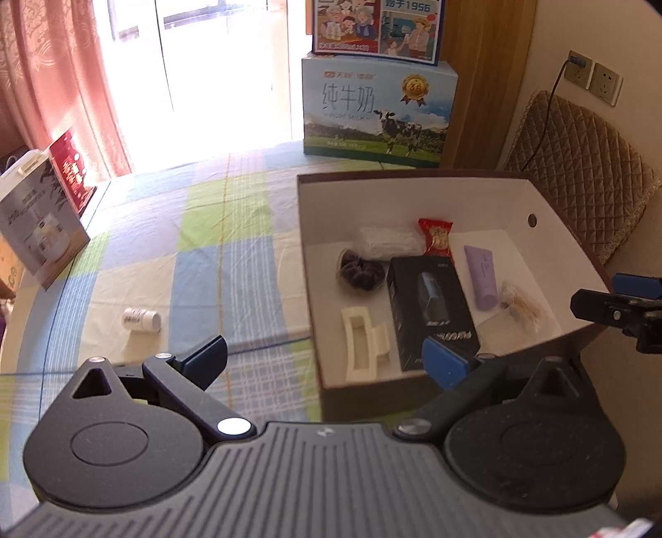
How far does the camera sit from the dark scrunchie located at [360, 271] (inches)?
about 13.7 in
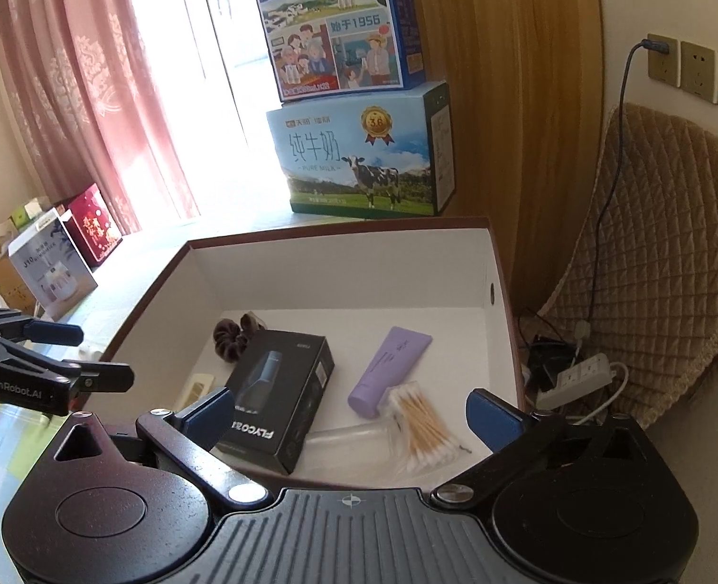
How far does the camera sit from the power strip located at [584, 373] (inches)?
about 20.4 in
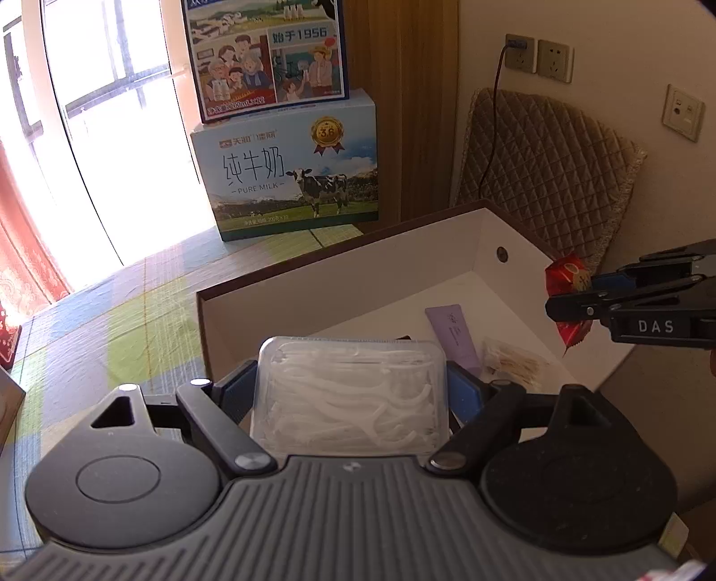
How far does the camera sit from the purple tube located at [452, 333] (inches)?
about 13.8 in
